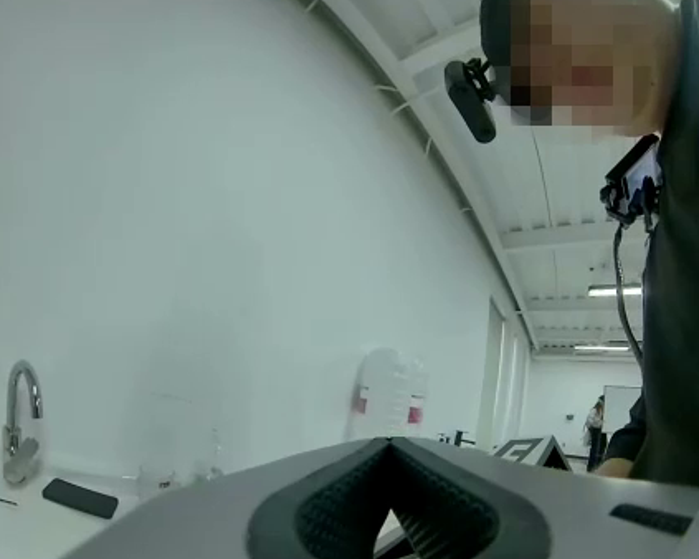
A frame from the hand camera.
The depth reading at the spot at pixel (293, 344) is 76.2 cm.
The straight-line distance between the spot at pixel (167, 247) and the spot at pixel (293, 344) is 44.1 cm.
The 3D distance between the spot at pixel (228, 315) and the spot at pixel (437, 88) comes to 151.4 cm.
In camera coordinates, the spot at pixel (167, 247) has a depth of 56.4 cm.
